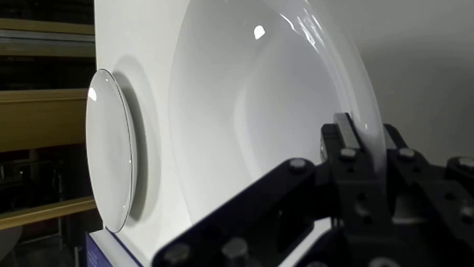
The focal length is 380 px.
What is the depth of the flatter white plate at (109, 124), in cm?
53.7
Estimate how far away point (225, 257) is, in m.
0.09
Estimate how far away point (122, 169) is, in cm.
53.9
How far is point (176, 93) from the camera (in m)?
0.29
